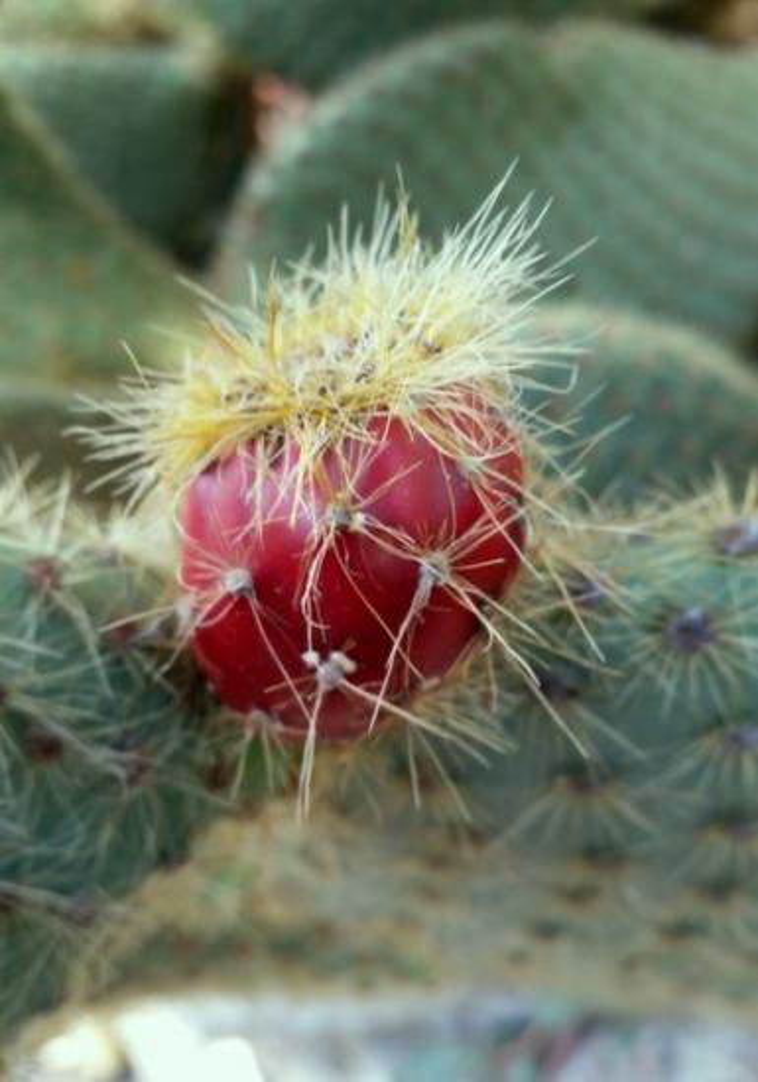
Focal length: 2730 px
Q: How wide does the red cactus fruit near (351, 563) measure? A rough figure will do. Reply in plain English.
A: Around 40mm across.
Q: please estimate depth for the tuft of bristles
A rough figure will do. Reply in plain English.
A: Roughly 289mm.
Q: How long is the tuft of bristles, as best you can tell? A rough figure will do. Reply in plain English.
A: I'd guess 53mm.
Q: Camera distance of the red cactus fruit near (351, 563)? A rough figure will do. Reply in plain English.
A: That's 278mm.
